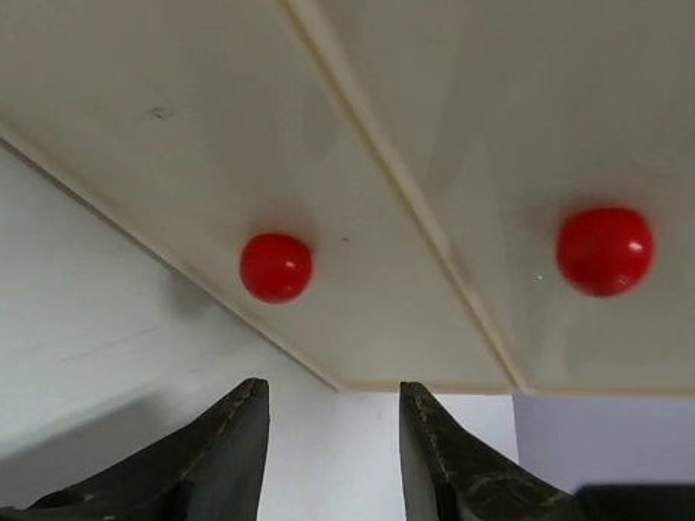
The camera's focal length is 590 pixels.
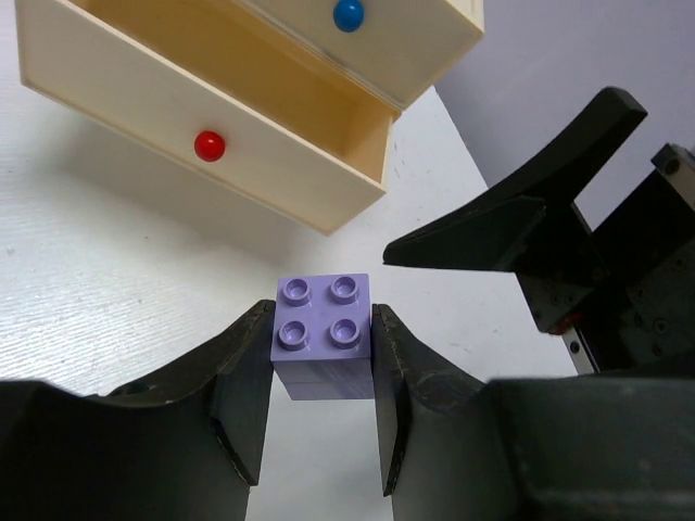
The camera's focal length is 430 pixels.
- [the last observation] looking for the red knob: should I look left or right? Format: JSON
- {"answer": "left"}
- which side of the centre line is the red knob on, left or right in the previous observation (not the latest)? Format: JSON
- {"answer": "right"}
